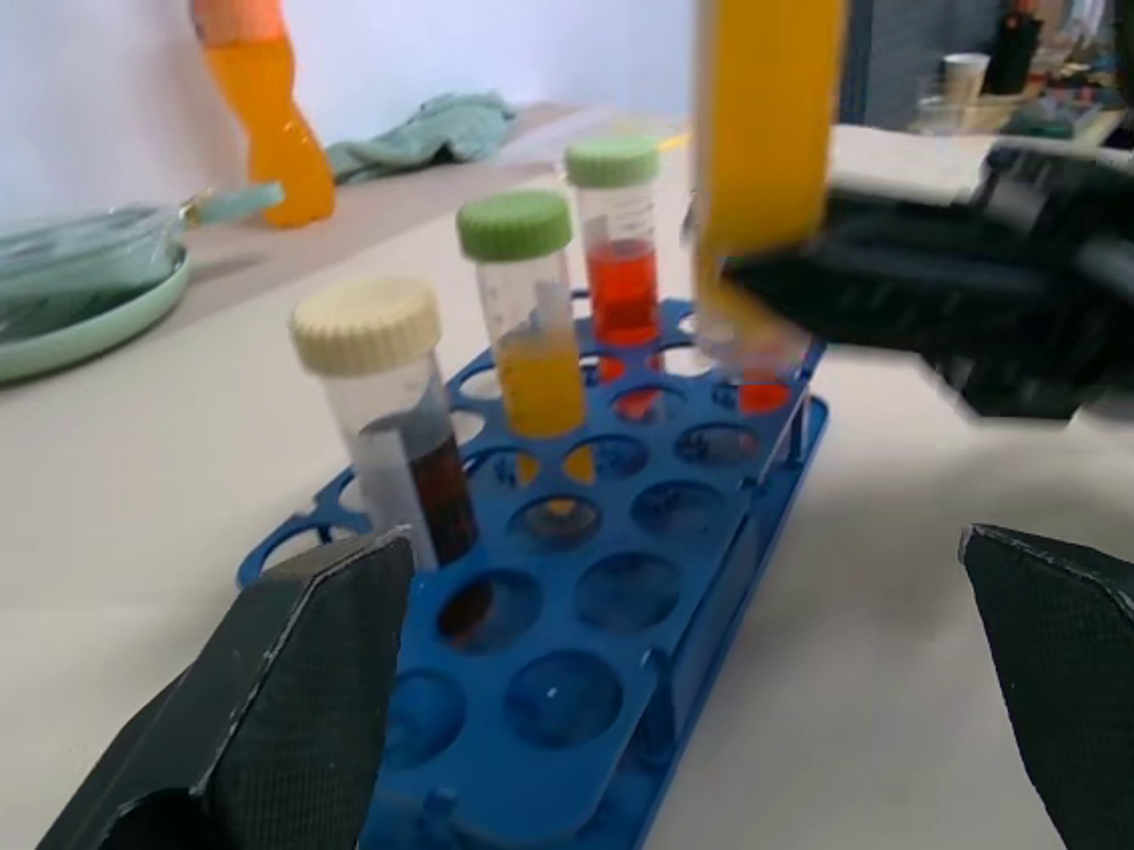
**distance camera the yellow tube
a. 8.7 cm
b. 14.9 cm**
b. 14.9 cm

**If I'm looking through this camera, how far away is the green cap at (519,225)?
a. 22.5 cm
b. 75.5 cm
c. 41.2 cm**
a. 22.5 cm

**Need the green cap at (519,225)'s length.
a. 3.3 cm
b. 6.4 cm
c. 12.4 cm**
a. 3.3 cm

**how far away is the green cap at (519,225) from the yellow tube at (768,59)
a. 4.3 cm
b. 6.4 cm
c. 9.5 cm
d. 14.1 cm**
c. 9.5 cm

